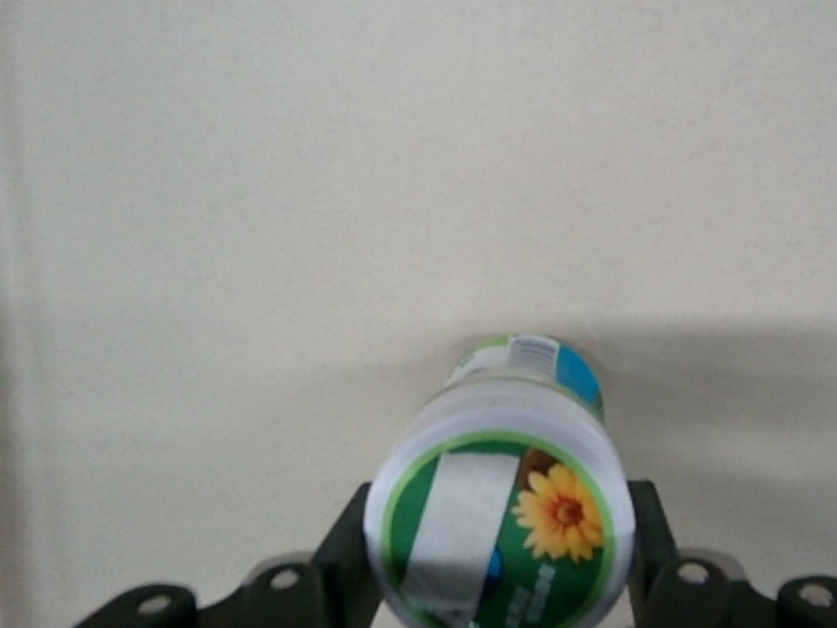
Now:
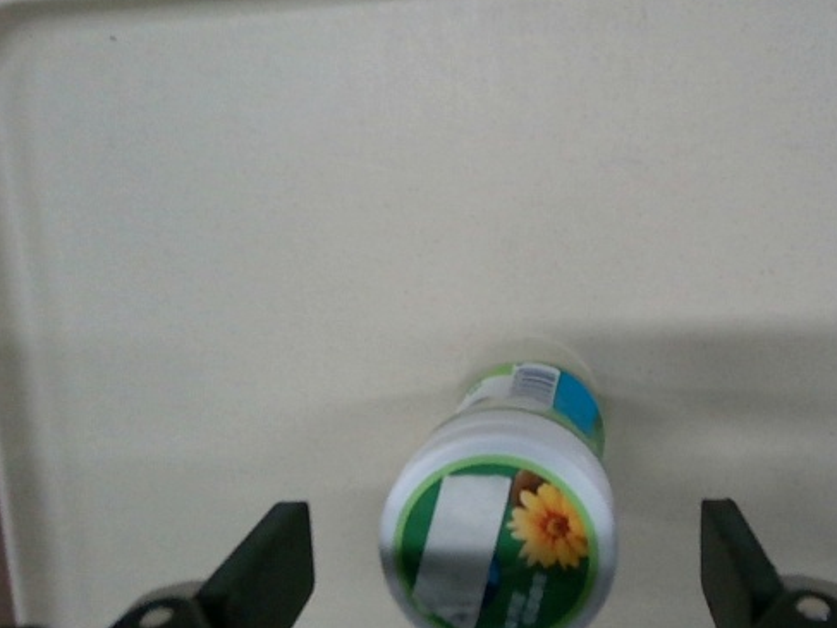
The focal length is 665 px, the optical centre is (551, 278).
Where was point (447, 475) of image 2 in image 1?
[446, 452]
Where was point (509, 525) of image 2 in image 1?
[515, 510]
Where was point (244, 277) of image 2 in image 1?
[239, 229]
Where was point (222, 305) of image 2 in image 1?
[214, 258]
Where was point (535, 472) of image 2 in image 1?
[545, 450]
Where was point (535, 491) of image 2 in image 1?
[545, 472]
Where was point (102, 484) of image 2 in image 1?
[82, 441]
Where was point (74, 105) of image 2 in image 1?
[63, 36]
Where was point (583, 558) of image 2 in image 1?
[597, 549]
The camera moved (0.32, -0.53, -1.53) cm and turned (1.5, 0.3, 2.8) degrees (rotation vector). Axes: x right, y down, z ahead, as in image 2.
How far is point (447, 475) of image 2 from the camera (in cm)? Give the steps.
Match in image 1: (446, 452)
Lens distortion: small
Corrected for the turn = (446, 452) rotated by (-1.5, -0.3, -2.8) degrees = (451, 476)
Shift in x = 451 - 447 = 4 px, too small to triangulate
Depth by eye ≈ 15.4 cm
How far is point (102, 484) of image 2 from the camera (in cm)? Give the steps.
Match in image 1: (82, 441)
Lens distortion: small
Corrected for the turn = (82, 441) rotated by (-1.5, -0.3, -2.8) degrees = (82, 483)
Shift in x = 82 - 102 = -20 px
Pixels from centre = 82 - 551 = -469 px
Depth = (focal length * move right - pixels from centre * move ahead) / shift = (665 * 0.32 - (-469) * (-1.53)) / (-20) = (212.8 - 717.57) / (-20) = -504.77 / (-20) = 25.2 cm
